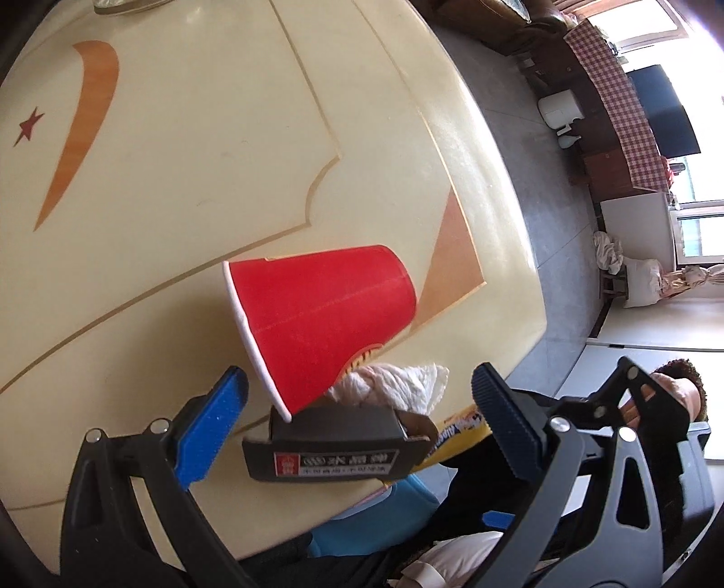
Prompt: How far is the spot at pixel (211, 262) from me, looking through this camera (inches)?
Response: Its depth is about 6in.

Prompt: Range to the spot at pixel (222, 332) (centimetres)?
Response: 15cm.

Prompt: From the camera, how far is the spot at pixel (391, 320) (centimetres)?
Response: Looks like 13cm.

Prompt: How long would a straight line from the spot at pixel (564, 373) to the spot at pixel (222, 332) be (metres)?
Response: Roughly 1.90m.

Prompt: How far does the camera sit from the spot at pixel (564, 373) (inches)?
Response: About 54in.

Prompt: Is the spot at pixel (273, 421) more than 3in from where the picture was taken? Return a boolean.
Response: True

